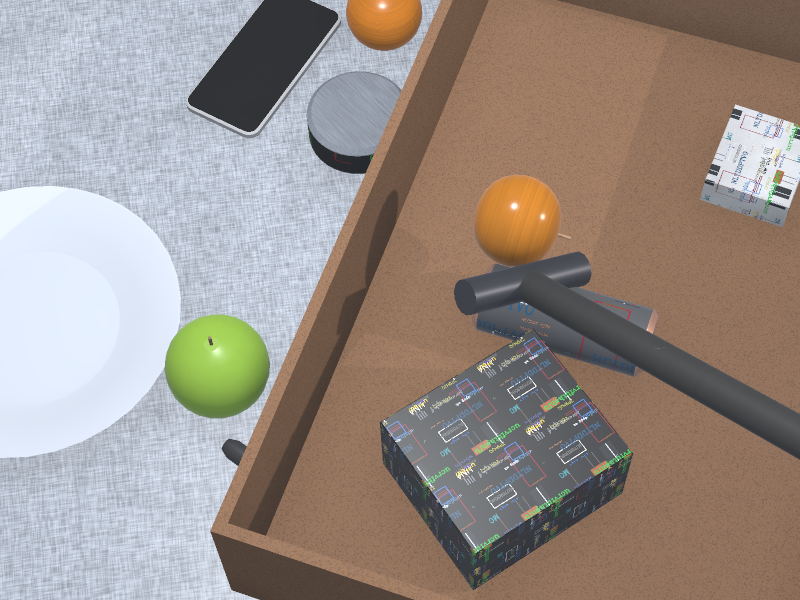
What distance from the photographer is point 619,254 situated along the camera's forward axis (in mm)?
1248

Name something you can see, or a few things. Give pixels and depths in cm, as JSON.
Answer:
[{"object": "box", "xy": [755, 166], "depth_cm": 124.9}, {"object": "can", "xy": [350, 119], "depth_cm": 127.8}]

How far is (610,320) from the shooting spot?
3.552ft

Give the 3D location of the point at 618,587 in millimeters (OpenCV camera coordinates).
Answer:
(156, 205, 1115)

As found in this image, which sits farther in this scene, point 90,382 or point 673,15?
point 673,15

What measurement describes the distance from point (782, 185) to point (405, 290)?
31.1cm

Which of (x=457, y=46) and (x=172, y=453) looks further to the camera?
(x=457, y=46)

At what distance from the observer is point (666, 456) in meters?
1.163

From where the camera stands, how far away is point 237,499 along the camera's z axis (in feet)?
3.374

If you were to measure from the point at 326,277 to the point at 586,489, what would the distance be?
235 mm

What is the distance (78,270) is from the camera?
4.102 feet

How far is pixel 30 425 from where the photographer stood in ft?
3.864

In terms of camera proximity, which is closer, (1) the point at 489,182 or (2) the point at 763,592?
(2) the point at 763,592

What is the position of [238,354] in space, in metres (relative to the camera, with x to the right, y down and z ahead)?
(-0.118, 0.040, 1.139)

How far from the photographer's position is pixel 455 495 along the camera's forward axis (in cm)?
107.1

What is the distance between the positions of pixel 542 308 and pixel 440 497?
0.532ft

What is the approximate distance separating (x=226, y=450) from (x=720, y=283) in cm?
40.8

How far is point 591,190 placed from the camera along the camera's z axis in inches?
50.31
